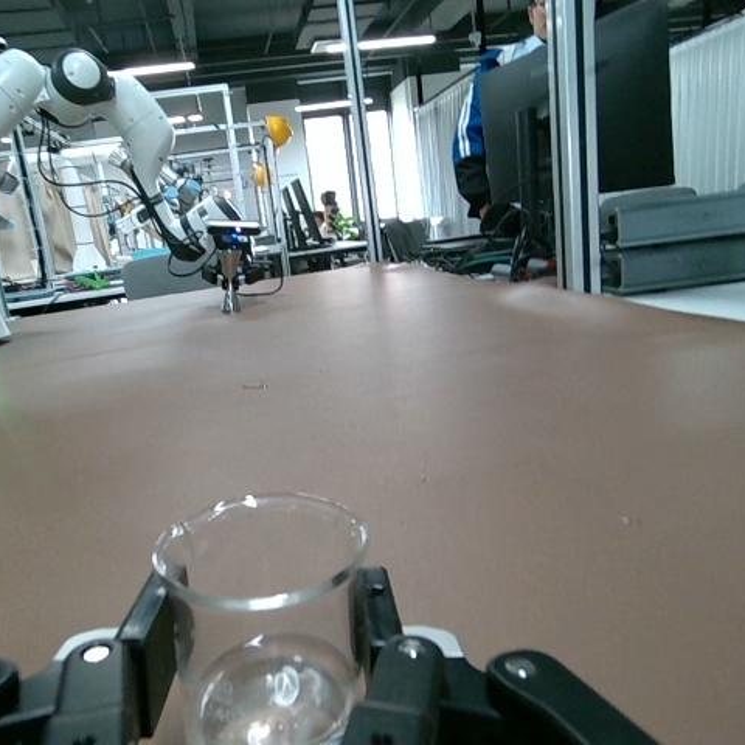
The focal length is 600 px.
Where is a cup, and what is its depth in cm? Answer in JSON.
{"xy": [256, 570], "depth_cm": 16.4}
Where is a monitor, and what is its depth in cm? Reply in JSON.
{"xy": [634, 34], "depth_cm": 106.3}
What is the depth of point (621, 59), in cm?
109.1
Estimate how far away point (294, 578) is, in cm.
16.5
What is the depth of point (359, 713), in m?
0.09
